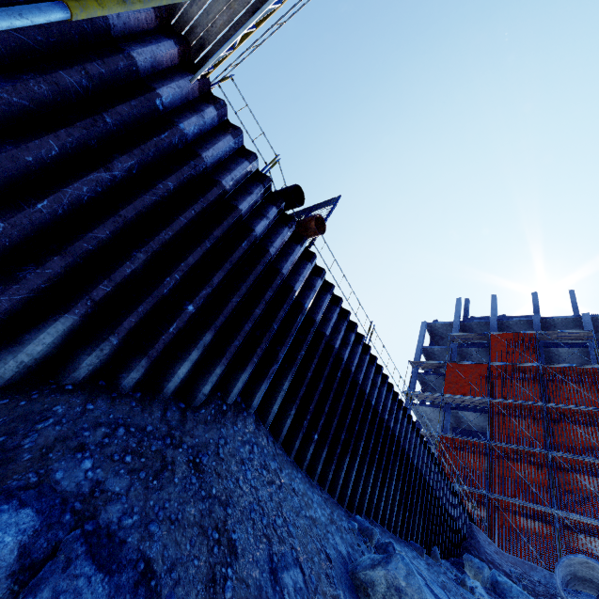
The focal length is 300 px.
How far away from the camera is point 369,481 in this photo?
8112 mm

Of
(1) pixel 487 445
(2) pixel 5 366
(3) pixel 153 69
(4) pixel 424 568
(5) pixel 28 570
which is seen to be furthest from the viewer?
(1) pixel 487 445

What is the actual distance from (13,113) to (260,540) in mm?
5351

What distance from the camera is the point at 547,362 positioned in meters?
31.9

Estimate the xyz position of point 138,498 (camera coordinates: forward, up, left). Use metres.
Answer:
(2.75, -1.82, 1.47)

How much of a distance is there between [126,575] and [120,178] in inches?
165

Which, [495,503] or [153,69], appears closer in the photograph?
[153,69]

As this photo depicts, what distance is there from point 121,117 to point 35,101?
2.96 ft

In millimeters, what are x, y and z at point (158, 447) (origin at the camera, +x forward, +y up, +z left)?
(3369, -1653, 1580)

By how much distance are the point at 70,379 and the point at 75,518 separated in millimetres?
1505

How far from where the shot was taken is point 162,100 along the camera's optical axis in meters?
4.49

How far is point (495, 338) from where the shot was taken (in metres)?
31.8

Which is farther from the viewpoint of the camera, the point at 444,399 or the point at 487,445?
the point at 444,399

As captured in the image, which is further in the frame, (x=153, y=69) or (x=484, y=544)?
(x=484, y=544)

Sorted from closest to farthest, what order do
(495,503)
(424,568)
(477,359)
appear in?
(424,568) < (495,503) < (477,359)

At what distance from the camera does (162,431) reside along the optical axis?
3.59 meters

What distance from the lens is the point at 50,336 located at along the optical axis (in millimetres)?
3183

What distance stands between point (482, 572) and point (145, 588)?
47.9 ft

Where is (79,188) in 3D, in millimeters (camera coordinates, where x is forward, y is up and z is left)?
(3523, 1301, 2582)

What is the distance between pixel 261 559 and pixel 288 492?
4.50ft

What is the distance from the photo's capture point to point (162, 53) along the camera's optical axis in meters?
4.55

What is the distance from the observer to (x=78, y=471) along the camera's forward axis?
2579mm

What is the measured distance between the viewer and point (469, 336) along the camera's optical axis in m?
34.1
